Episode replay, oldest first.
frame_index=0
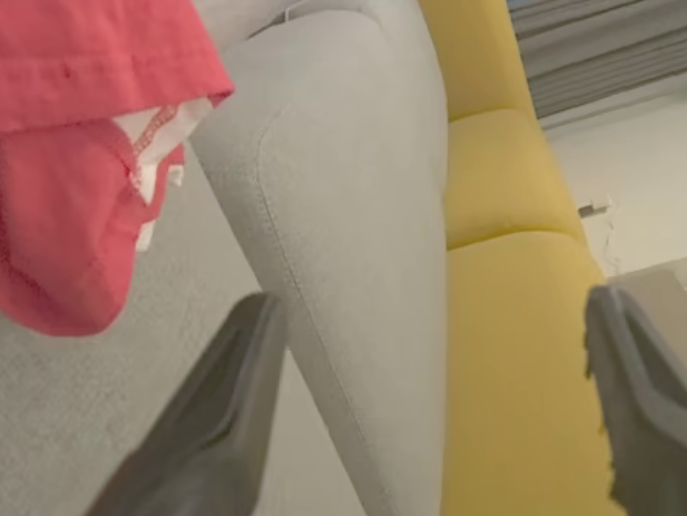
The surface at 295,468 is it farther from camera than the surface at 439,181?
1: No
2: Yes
1: No
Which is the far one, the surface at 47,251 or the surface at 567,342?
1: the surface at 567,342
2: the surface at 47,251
1: the surface at 567,342
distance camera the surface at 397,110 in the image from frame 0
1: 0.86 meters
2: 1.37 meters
2: 1.37 meters
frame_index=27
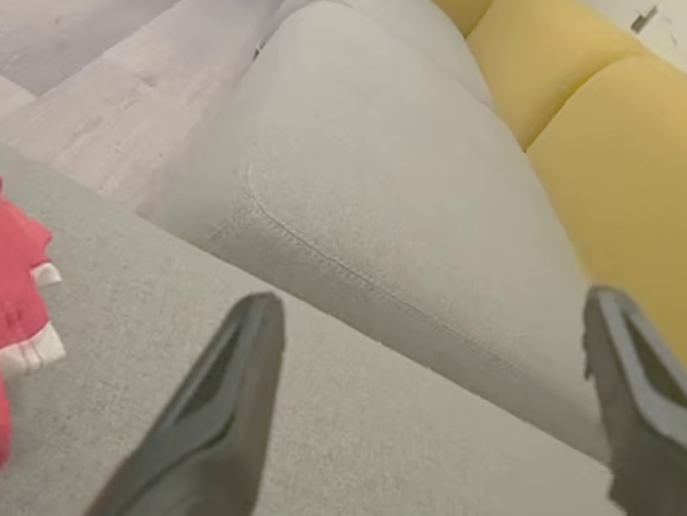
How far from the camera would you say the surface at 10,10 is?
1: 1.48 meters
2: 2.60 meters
1: 1.48 meters
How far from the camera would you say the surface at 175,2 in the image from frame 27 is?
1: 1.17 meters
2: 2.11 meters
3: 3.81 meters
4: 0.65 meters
2: 2.11 meters
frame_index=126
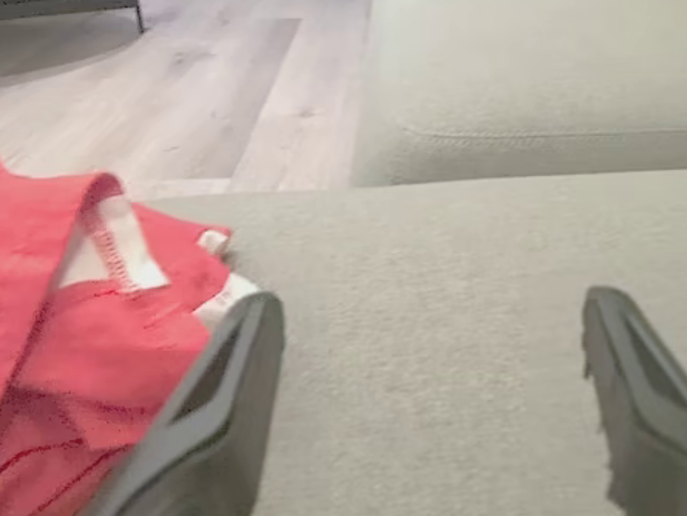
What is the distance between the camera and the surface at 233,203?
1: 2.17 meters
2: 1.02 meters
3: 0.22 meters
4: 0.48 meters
4: 0.48 meters
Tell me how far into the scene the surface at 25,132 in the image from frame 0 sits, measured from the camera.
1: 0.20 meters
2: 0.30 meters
1: 0.20 meters
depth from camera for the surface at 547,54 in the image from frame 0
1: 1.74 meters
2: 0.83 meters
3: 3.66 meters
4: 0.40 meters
3: 3.66 meters
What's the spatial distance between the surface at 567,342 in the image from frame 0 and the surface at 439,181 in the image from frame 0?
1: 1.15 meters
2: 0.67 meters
2: 0.67 meters
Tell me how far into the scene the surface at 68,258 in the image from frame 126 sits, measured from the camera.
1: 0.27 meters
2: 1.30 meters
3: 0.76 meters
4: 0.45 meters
1: 0.27 meters
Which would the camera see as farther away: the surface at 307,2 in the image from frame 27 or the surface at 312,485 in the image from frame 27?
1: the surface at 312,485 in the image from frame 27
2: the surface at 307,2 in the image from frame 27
2: the surface at 307,2 in the image from frame 27
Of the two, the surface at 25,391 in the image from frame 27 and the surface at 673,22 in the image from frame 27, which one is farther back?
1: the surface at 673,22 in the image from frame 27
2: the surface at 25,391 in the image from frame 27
1: the surface at 673,22 in the image from frame 27
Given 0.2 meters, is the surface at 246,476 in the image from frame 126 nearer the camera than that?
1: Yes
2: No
1: Yes
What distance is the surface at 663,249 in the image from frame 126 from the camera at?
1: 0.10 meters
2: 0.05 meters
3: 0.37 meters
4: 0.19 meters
3: 0.37 meters
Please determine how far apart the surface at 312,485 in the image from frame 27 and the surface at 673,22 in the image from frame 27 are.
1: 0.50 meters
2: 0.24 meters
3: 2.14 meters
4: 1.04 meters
3: 2.14 meters
